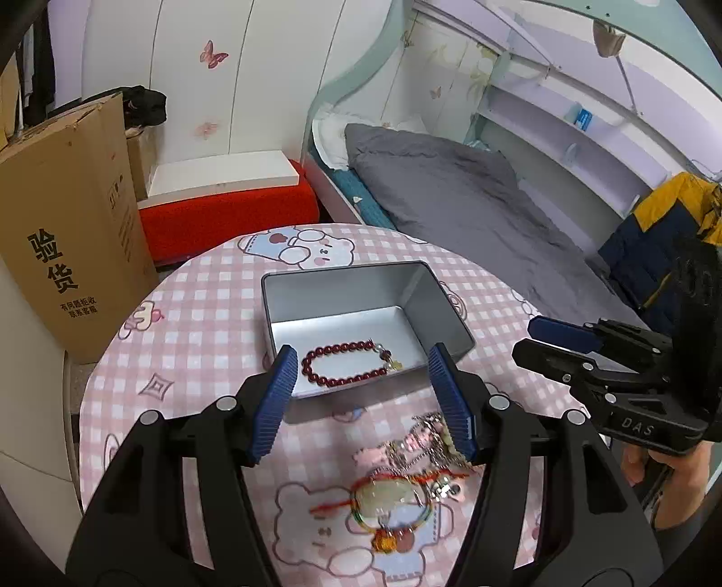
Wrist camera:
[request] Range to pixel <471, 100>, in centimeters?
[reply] 146.5
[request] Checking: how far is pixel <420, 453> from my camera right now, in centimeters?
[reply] 18.8
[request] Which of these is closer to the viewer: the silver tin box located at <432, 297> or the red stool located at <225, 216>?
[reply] silver tin box
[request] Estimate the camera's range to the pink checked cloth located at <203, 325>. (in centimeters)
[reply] 21.7
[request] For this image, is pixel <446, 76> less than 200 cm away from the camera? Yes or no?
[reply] Yes.
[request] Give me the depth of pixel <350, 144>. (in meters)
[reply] 1.105
